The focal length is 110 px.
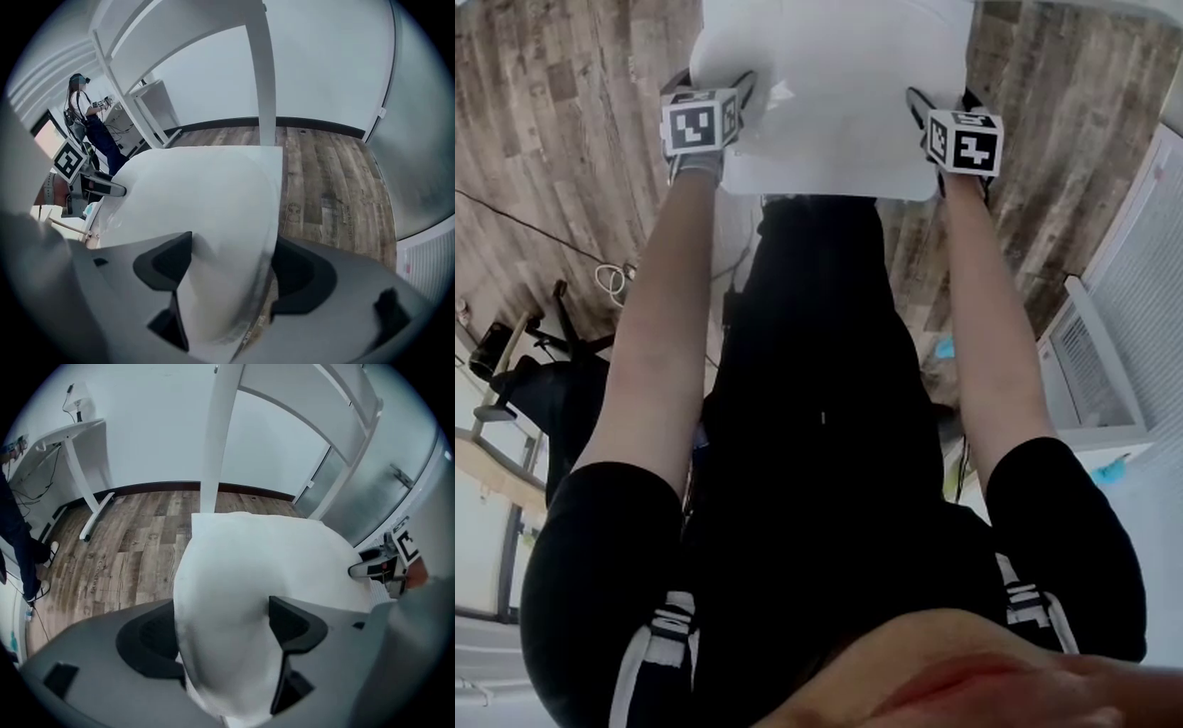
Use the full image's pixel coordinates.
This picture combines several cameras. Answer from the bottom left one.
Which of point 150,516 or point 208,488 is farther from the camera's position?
point 150,516

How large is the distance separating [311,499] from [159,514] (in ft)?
5.52

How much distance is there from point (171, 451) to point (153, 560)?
90.6 cm

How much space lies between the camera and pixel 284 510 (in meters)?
1.16

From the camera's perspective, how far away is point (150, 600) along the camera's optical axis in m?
0.44

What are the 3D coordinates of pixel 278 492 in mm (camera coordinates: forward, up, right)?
(1215, 680, 656)

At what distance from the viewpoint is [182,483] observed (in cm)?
94.8

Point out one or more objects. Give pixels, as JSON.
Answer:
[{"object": "cushion", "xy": [270, 570]}, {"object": "white desk", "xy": [77, 474]}]

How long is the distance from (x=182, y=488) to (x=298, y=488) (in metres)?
1.45

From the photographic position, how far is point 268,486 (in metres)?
1.15

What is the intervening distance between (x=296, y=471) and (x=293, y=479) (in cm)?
10.8

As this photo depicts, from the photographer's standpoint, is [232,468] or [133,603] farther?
[232,468]

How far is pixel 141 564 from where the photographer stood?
52.5 centimetres

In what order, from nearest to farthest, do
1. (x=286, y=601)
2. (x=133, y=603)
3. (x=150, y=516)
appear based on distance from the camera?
(x=286, y=601), (x=133, y=603), (x=150, y=516)

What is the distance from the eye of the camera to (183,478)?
0.91 m

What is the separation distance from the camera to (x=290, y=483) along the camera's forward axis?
1136 millimetres

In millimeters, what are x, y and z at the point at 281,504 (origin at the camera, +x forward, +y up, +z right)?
(1237, 525, 701)

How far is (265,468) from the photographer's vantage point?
0.96 m
